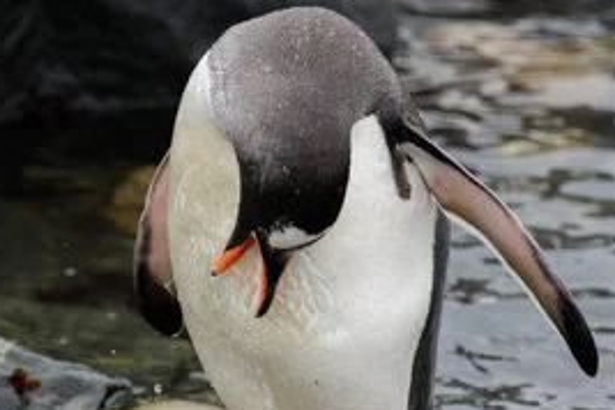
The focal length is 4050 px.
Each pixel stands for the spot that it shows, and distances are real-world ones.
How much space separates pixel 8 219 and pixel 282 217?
35.0ft

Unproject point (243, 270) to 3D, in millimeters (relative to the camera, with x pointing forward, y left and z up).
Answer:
(10888, 173, -176)

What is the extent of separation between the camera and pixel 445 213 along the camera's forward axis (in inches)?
452

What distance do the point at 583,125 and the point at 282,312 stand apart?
12964 mm

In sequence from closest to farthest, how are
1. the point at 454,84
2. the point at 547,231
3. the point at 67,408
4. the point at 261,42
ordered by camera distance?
the point at 261,42, the point at 67,408, the point at 547,231, the point at 454,84

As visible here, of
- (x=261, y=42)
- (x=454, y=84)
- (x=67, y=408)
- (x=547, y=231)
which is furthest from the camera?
(x=454, y=84)

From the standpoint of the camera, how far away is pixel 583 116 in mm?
24073

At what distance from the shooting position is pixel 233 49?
10549mm

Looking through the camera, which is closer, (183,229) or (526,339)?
(183,229)

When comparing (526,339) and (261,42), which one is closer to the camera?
(261,42)

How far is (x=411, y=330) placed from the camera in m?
11.1

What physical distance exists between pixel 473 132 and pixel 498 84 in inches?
76.6

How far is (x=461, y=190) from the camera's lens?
1114cm

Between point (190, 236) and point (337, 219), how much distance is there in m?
0.53

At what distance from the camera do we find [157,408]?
49.6ft

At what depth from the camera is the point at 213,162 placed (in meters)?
10.6

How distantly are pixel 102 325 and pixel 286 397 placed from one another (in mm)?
6927

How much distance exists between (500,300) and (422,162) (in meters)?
8.12

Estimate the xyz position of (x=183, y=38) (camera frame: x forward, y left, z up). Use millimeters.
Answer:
(23535, 722, 969)

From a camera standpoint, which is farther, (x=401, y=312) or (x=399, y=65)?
(x=399, y=65)

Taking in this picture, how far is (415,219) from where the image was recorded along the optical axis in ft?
36.1

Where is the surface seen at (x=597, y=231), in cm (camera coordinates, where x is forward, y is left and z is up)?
(2059, -147, -13)

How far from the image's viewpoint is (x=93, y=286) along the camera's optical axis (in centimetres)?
1912
